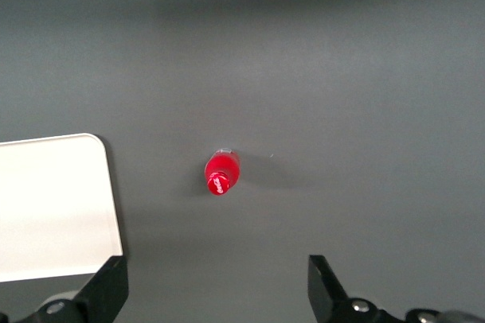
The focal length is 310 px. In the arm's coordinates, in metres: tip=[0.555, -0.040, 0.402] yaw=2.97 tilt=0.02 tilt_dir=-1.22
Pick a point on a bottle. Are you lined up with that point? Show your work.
Bottle: pixel (222, 167)
Spot straight below the gripper: (229, 174)
Error right in the image ≈ -0.009 m
Error up in the image ≈ 0.008 m
Image right, in the arm's axes = (cos(yaw), sin(yaw)) = (cos(2.97), sin(2.97)) = (-0.985, 0.171)
Image up, in the arm's axes = (-sin(yaw), cos(yaw)) = (-0.171, -0.985)
Move = error right * image right + error up * image up = -0.009 * (-0.985, 0.171) + 0.008 * (-0.171, -0.985) = (0.007, -0.009) m
Goal = tip + move = (0.555, -0.040) + (0.007, -0.009) = (0.562, -0.049) m
Distance to move = sqrt(0.007^2 + (-0.009)^2) = 0.011 m
Lined up (within 0.02 m)? 0.011 < 0.02, so yes
